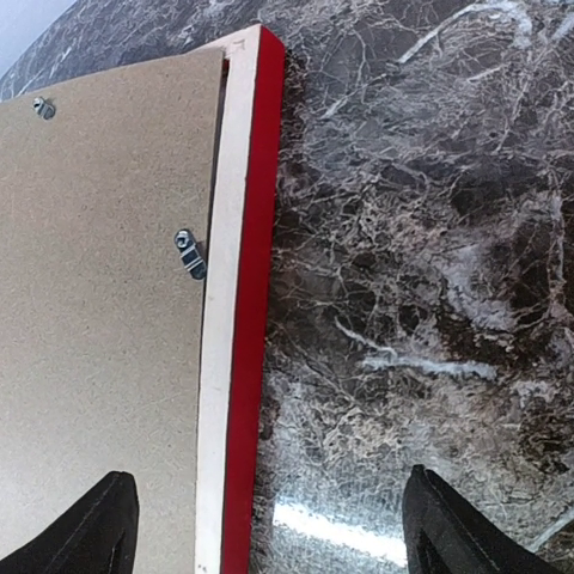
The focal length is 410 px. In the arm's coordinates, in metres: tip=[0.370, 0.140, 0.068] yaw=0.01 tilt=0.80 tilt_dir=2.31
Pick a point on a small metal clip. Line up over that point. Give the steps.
Small metal clip: pixel (185, 242)
Going straight down, the gripper lands at: (358, 444)
Gap right in the picture ≈ -0.058 m
Gap up in the picture ≈ 0.077 m
Picture right, in the arm's axes = (cos(yaw), sin(yaw)) = (cos(0.01), sin(0.01)) = (1.000, 0.010)
Picture up, in the arm's axes = (-sin(yaw), cos(yaw)) = (-0.010, 1.000)
Move = gap right · picture right + gap up · picture up = -0.058 · (1.000, 0.010) + 0.077 · (-0.010, 1.000) = (-0.059, 0.076) m
New position = tip + move = (0.370, 0.140) + (-0.059, 0.076) = (0.311, 0.216) m
Length of the move = √((-0.059)² + 0.076²) = 0.096 m
Lined up already (within 0.02 m)? 0.096 ≥ 0.02, so no
